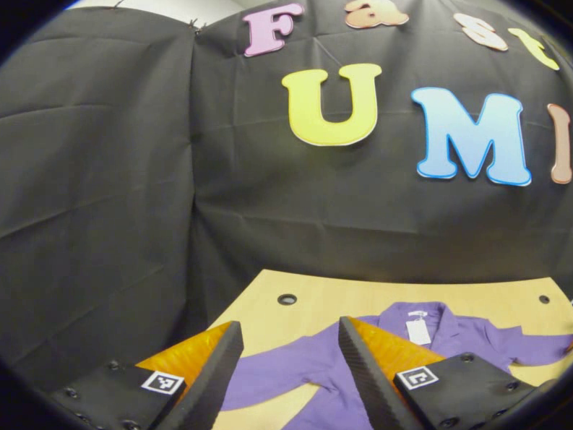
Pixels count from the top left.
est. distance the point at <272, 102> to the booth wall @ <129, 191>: 25.0 inches
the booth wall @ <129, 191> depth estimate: 27.8 inches
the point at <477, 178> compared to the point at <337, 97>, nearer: The point at <477, 178>
